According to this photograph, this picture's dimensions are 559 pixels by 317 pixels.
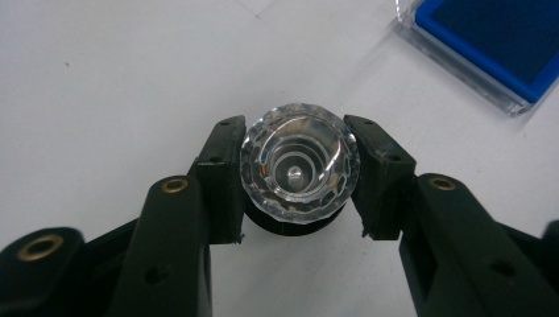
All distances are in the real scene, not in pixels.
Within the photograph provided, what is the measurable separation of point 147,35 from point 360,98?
0.146 meters

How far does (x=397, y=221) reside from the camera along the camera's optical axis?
8.6 cm

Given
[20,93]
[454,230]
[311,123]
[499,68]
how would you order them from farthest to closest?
1. [20,93]
2. [499,68]
3. [311,123]
4. [454,230]

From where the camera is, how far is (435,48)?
17.2 centimetres

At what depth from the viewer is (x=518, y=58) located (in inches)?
6.26

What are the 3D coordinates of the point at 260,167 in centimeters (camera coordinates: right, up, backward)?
(-0.6, -0.3, -9.4)

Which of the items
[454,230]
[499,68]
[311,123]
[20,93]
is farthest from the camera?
[20,93]

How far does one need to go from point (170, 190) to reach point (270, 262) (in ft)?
0.302

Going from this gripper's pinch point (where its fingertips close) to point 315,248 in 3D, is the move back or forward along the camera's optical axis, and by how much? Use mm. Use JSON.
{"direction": "forward", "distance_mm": 45}

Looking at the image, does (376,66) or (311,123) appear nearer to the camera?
(311,123)

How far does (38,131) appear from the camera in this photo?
17.6cm

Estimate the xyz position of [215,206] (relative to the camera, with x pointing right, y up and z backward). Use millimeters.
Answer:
(-19, -14, -83)

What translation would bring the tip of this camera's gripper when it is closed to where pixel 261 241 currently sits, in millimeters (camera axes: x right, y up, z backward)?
(-15, -49, -47)

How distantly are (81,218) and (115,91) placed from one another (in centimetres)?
7.9

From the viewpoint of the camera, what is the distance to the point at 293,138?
96 millimetres

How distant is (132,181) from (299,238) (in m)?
0.101

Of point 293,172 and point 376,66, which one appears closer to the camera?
point 293,172

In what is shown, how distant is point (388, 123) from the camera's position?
0.168m

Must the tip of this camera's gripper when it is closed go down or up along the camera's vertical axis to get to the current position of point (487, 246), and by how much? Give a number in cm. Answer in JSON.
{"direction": "down", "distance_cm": 2.2}

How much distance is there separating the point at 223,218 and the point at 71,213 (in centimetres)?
12.9

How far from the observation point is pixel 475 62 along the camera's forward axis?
0.527 feet

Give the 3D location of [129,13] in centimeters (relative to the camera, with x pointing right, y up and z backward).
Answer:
(-10.3, 9.9, -19.5)

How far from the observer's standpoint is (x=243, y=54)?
0.183 m

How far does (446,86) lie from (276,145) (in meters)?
0.134

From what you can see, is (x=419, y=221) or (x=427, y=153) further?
(x=427, y=153)

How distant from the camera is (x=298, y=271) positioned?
15.0 centimetres

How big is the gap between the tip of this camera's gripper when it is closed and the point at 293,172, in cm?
1.5
